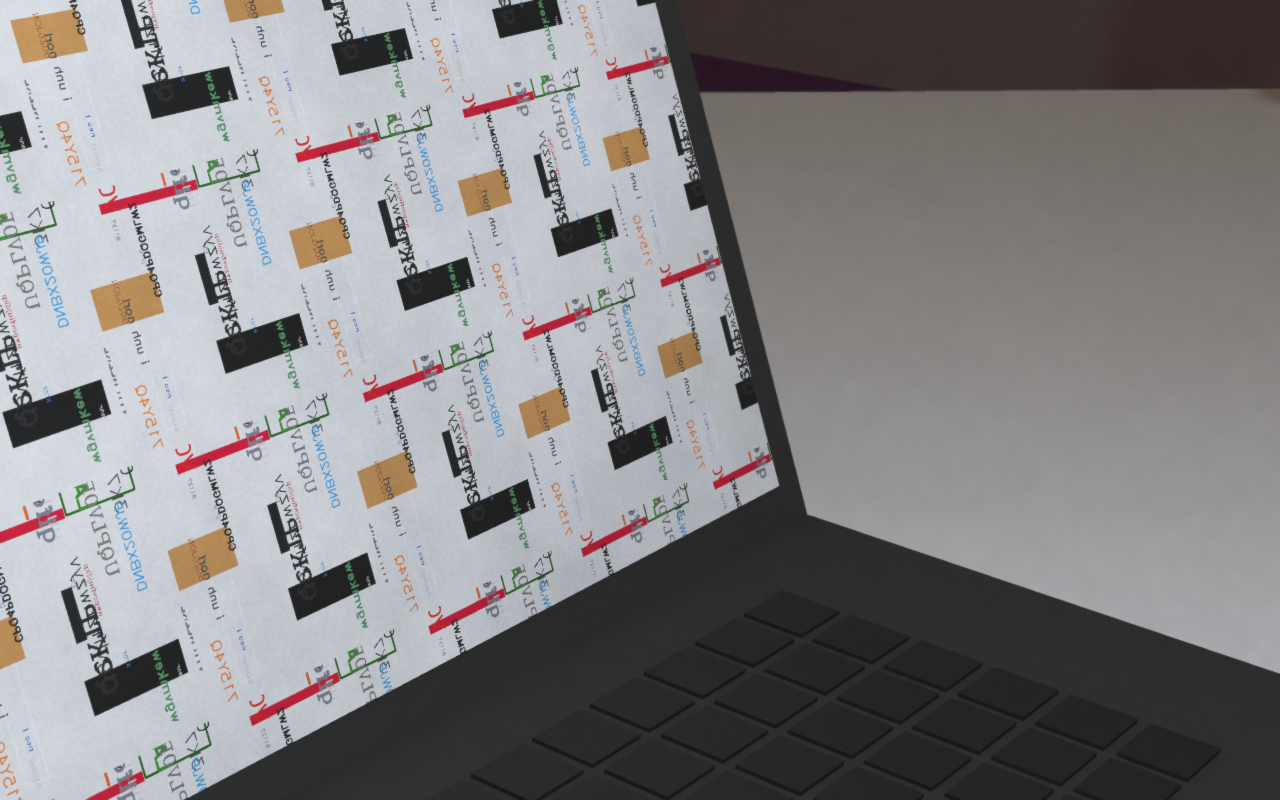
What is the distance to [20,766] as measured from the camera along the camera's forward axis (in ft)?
1.33

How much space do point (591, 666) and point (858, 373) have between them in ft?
0.77

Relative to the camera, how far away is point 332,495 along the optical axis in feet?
1.53

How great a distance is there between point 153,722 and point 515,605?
100 millimetres

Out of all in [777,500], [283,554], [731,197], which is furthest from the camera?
[731,197]

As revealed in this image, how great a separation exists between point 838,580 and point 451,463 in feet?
0.36

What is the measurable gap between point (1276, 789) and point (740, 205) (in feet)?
1.48

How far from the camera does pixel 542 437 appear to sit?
20.30 inches

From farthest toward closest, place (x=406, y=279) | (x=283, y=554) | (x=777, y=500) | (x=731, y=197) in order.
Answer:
1. (x=731, y=197)
2. (x=777, y=500)
3. (x=406, y=279)
4. (x=283, y=554)

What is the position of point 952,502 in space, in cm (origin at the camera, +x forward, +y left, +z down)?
(62.6, -8.5, 2.8)

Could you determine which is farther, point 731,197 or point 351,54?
point 731,197

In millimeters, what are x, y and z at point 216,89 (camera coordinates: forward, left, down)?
(455, 84, -62)

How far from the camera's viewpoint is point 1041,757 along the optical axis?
18.66 inches

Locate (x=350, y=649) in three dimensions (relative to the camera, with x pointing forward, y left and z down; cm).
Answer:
(46.6, 5.9, 5.1)

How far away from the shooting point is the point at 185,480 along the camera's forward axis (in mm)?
439

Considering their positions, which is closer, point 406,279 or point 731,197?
point 406,279

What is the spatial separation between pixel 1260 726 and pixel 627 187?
7.49 inches

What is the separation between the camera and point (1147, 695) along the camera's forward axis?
1.649 ft

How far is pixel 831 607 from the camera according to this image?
53.7 cm

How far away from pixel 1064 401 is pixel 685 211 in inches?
7.38

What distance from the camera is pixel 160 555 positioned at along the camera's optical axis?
1.421 ft

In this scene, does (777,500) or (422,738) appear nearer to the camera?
(422,738)

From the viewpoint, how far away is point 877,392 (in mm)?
701
